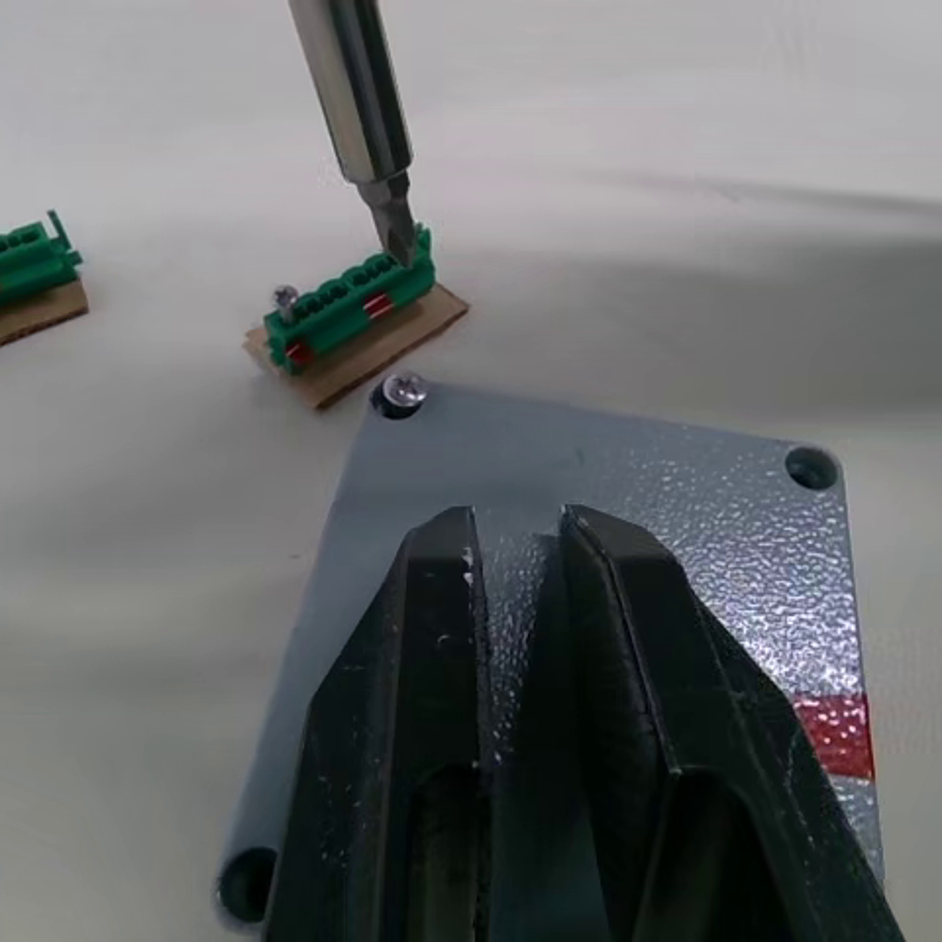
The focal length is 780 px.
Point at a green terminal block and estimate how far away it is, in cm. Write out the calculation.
Pixel: (336, 313)
Endpoints: (270, 351), (431, 257)
Size in the image = √((431 − 270)² + (351 − 257)²) = 186 px
Physical size ≈ 4.6 cm
Distance = focal length × physical size ÷ size in the image = 780 × 4.6 ÷ 186 = 19.3 cm
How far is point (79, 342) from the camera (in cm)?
19.2
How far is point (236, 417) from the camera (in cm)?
18.3
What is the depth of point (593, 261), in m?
0.214
